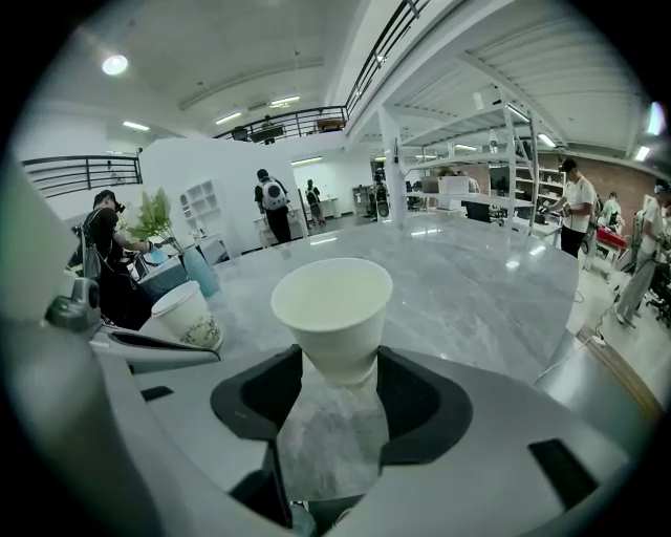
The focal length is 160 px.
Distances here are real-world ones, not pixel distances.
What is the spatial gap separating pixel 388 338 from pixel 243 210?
3.773 metres

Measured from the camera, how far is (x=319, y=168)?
4.511 metres

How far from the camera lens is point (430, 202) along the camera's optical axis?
2.855 m

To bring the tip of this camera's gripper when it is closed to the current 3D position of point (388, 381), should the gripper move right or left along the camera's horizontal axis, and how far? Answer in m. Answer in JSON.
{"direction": "right", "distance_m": 0.034}

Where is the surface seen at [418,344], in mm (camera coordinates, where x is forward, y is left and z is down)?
(148, -83, 78)

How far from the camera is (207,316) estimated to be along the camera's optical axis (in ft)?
0.559

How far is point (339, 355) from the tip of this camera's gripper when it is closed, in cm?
3.2

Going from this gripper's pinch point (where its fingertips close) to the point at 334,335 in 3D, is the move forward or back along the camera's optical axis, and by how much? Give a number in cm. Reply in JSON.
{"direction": "back", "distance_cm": 4.1}

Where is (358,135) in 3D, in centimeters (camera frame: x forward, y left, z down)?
(342.8, -49.0, -356.9)

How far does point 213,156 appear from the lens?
234.7 cm

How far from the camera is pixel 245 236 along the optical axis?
318.2cm

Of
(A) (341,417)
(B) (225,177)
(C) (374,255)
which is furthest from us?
(B) (225,177)

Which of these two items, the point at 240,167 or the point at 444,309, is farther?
the point at 240,167

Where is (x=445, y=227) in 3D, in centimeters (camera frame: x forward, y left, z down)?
(48.0, -36.6, -15.2)

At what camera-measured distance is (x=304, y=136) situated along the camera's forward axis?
145.33 inches

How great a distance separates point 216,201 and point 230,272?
350.2 centimetres

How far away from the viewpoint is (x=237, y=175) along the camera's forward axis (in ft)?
8.804

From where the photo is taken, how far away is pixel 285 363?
7.5 cm

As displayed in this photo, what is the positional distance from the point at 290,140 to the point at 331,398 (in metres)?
5.338

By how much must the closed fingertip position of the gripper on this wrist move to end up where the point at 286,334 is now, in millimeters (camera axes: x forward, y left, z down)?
(89, 63, 31)

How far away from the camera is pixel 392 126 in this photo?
2135 mm

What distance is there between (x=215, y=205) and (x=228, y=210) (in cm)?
30.9

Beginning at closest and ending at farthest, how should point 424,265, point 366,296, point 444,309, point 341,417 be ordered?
1. point 366,296
2. point 341,417
3. point 444,309
4. point 424,265

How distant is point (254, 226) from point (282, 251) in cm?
323.1

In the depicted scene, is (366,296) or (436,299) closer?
(366,296)

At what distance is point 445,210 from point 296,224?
299.8 centimetres

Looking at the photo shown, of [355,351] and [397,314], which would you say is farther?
[397,314]
